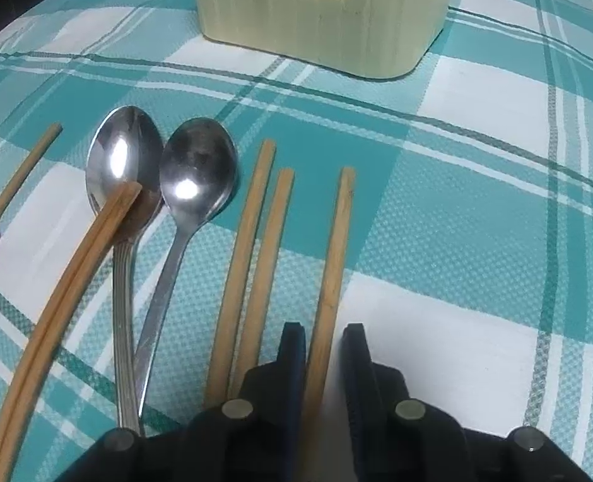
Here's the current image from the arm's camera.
Give me the range from the camera to the point at (557, 212). Give it in cm. No need to be exact. Answer: 15 cm.
Where along the depth axis is the point at (258, 55), counting from the camera, in cm? No need to be exact. Answer: 23 cm.
Compute the depth of the point at (134, 2) in camera coordinates. Give it in cm. No need to be exact. Answer: 30 cm.
how about the point at (245, 142), is it farther than 11 cm from the camera Answer: Yes.
farther from camera: the point at (109, 173) or the point at (419, 428)? Answer: The point at (109, 173).
Depth reading at the point at (305, 163), in cm? No need to be exact. Answer: 17 cm.
Estimate the distance that separates the point at (557, 212) and the point at (258, 55). Give it in cm. No need to be exact. Answer: 20 cm.
